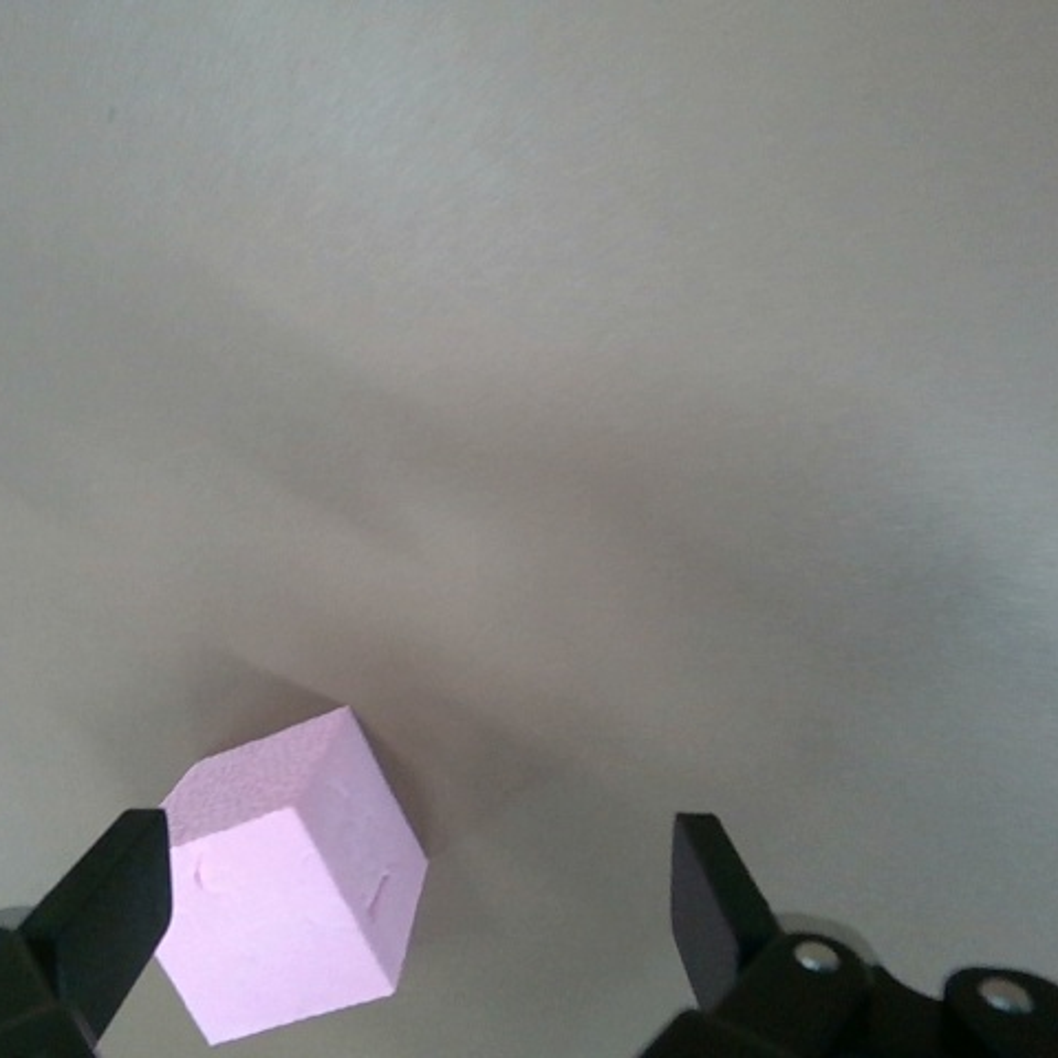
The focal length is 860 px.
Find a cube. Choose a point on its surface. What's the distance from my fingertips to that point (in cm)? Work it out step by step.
Where the fingertips would meet: at (420, 861), depth ≈ 16.4 cm
Cube: at (296, 904), depth ≈ 22.4 cm
Forward = object depth − fingertip depth = 22.4 − 16.4 = 6.0 cm
Right of the fingertips ≈ -3.6 cm
Down from the fingertips ≈ 3.4 cm
Total distance = √(forward² + right² + down²) = √(6.0² + (-3.6)² + 3.4²) = 7.8 cm
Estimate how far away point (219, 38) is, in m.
0.227
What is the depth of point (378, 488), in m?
0.254
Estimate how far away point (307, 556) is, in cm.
26.2
